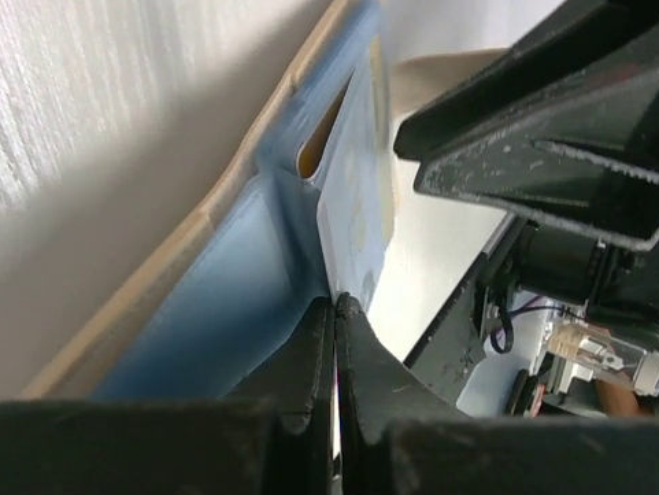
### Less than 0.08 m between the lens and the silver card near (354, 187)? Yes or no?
No.

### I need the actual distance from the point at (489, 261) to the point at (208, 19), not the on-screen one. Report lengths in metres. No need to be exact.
Approx. 0.33 m.

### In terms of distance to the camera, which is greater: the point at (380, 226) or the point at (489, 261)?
The point at (489, 261).

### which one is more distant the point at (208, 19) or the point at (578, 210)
The point at (578, 210).

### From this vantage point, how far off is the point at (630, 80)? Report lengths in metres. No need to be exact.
Approx. 0.14 m.

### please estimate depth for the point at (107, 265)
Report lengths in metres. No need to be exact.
Approx. 0.11 m.

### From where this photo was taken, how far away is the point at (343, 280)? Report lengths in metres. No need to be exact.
Approx. 0.15 m.

